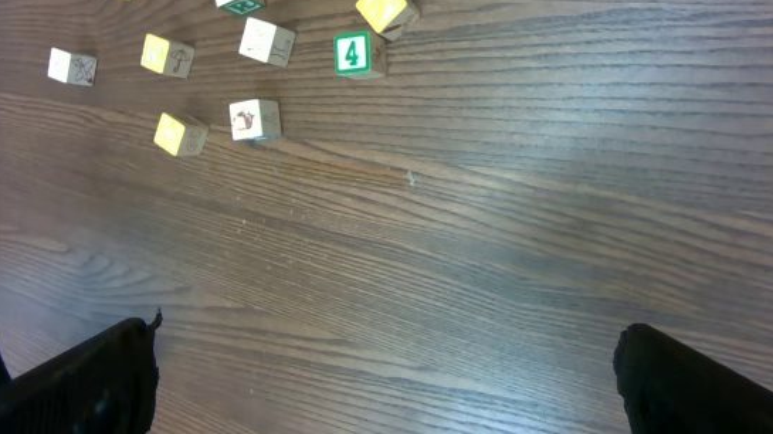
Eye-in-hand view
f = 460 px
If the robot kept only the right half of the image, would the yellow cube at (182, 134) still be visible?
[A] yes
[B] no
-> [B] no
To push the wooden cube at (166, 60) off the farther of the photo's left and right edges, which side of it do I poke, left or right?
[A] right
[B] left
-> [B] left
